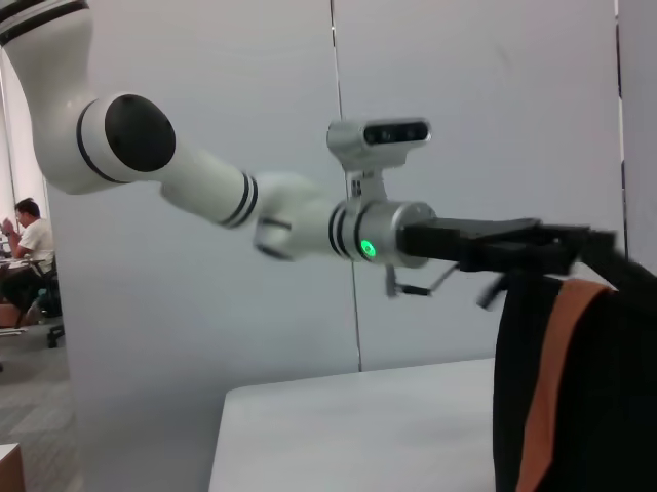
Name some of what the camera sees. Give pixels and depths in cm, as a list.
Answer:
- black bag (579, 383): 32.1 cm

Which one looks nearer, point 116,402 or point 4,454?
point 116,402

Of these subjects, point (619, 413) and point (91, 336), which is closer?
point (619, 413)

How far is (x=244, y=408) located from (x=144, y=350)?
17.9cm

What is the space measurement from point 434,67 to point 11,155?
15.801 ft

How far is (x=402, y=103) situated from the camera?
2.778 ft

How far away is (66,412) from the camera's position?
2902 millimetres

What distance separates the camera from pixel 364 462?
57.1 cm

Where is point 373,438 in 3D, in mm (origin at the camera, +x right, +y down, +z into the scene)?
(38, 192, 628)

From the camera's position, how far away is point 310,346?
2.836 ft

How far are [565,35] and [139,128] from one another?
25.74 inches

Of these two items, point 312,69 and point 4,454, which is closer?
point 312,69

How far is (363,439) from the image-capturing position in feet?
2.054

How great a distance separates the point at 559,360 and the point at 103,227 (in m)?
0.647

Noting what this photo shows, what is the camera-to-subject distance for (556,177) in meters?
0.881

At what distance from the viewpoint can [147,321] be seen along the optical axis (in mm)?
830

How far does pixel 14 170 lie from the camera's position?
4860mm

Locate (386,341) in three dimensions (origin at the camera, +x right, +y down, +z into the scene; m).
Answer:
(0.072, 0.134, 0.879)
